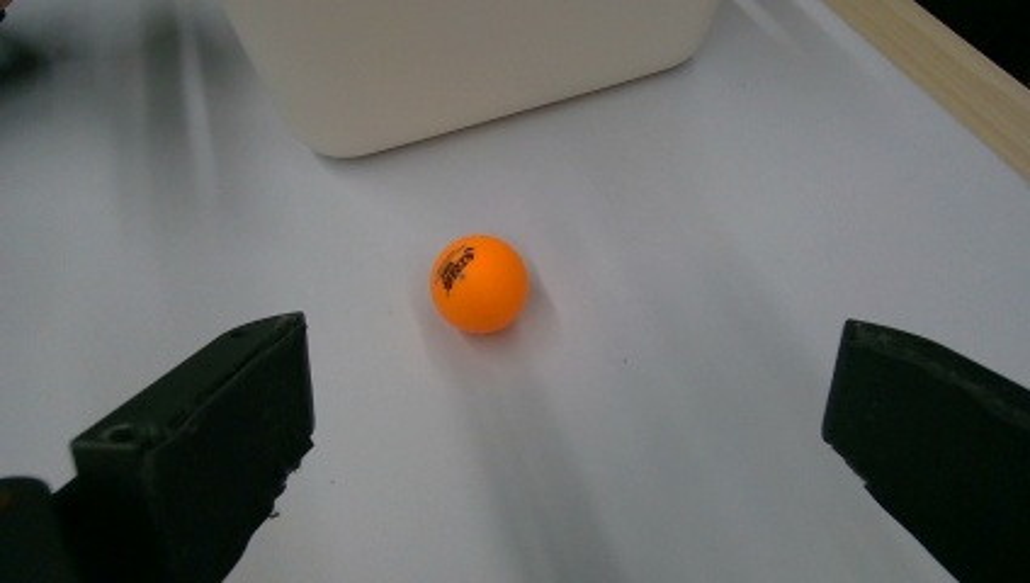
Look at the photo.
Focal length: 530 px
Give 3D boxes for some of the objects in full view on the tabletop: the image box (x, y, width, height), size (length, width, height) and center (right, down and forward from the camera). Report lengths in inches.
- orange ping pong ball: [430, 233, 100, 102]; [1.4, 1.3, 1.5]; [-0.5, 0.1, 8.5] in

